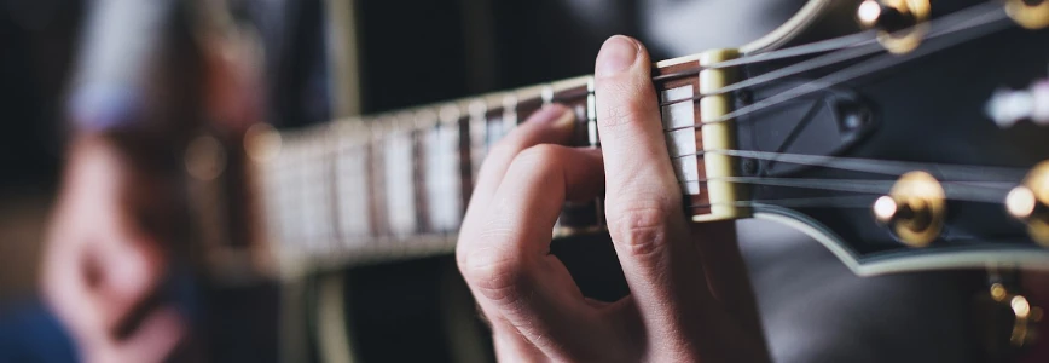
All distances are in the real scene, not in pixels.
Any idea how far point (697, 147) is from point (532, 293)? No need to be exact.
2 in.
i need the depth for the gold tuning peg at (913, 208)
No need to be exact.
7 in.
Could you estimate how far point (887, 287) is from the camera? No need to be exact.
8 in.
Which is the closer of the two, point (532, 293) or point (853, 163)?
Point (853, 163).
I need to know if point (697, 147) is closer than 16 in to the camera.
Yep.
